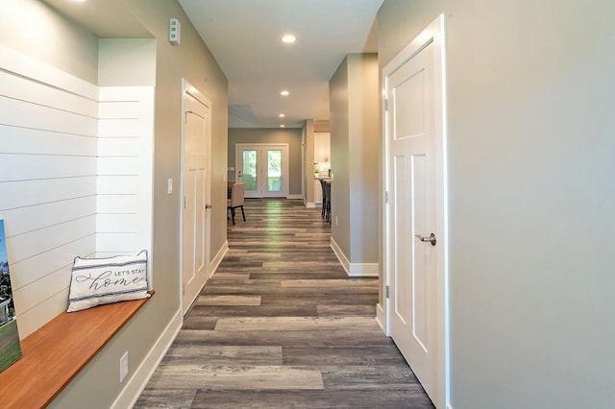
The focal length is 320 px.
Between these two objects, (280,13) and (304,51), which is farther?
(304,51)

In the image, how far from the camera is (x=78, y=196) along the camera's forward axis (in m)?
1.80

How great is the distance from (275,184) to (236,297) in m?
9.80

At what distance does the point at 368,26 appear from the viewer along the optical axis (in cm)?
300

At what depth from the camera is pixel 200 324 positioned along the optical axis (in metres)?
2.59

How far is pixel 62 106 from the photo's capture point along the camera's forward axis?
1657 millimetres

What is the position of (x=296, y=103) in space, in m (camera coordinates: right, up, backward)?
(-0.24, 2.18, -6.94)

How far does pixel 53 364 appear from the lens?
1.26m

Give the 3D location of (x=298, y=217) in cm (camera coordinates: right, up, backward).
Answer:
(-23, -33, -826)

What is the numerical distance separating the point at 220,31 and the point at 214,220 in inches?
82.2

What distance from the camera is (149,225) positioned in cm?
198

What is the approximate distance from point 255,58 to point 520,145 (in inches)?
136

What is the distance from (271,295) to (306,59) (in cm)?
277

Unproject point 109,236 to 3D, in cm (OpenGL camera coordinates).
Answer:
(-122, -20, -199)

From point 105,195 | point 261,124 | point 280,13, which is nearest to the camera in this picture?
point 105,195

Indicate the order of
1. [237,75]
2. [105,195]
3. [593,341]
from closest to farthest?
[593,341] → [105,195] → [237,75]

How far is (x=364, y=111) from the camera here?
379 centimetres

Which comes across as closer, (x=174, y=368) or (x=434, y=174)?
(x=434, y=174)

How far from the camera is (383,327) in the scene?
2.47 meters

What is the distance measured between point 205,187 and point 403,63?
228 cm

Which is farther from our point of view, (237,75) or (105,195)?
(237,75)

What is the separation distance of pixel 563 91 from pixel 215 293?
3.12 meters

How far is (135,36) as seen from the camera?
192cm
